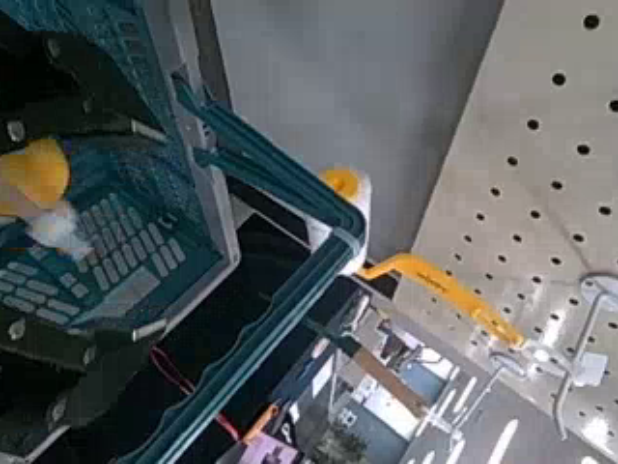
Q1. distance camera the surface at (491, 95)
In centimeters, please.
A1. 22.5 centimeters

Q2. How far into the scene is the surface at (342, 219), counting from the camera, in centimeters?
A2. 20.2 centimeters

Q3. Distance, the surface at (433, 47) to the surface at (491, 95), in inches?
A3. 2.4 inches

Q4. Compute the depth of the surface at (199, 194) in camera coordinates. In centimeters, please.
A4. 30.1 centimeters

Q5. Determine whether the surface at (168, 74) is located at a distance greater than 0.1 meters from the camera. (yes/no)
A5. yes

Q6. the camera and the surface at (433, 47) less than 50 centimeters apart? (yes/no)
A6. yes

